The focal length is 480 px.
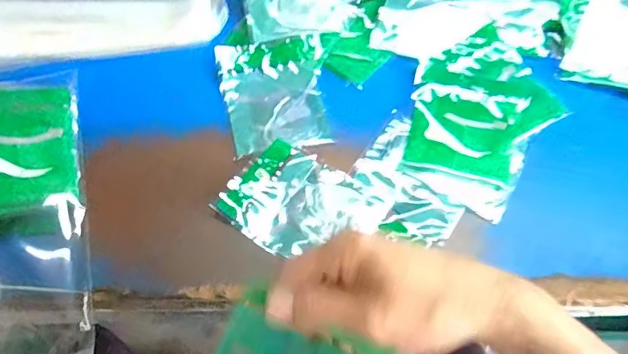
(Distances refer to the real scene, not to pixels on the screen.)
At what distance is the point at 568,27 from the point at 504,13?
0.229ft

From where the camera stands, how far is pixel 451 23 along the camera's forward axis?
1.921 feet

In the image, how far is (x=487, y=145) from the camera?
0.51 m

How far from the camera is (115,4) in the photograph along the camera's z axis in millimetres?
584

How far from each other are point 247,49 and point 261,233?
22.1 centimetres

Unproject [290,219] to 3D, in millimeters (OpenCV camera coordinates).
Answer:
(-23, 42, 461)

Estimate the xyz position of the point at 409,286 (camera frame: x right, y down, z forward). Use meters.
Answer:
(0.051, 0.061, 0.265)

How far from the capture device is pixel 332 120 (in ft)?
1.72

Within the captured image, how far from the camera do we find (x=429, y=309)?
0.856 ft

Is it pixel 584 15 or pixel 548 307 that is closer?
pixel 548 307

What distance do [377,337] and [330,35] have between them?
1.310ft

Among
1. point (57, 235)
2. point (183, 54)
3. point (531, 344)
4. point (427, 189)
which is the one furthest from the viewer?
point (183, 54)

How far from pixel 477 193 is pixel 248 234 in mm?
224

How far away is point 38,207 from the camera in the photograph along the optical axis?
42.8 cm

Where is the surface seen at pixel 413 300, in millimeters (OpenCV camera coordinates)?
(53, 68, 263)

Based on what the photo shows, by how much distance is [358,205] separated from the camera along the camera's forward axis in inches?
18.62

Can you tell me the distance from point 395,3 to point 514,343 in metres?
0.43

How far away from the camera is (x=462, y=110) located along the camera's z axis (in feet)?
1.75

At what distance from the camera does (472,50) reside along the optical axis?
0.57 meters

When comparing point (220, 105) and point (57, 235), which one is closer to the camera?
point (57, 235)

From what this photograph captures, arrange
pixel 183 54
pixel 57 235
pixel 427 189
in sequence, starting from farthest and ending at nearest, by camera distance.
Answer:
pixel 183 54 > pixel 427 189 > pixel 57 235

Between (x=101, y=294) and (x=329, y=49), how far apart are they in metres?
0.36
